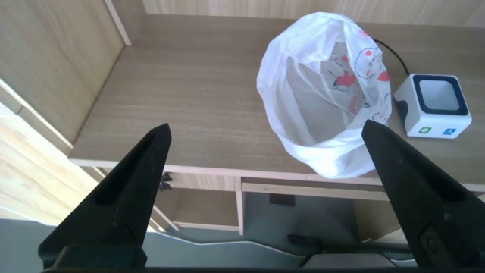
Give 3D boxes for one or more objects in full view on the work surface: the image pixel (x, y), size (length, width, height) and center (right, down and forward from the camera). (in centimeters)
white plastic bag: [320, 80], [30.8, 23.2, 11.3], [14.7, -8.3, 46.6] cm

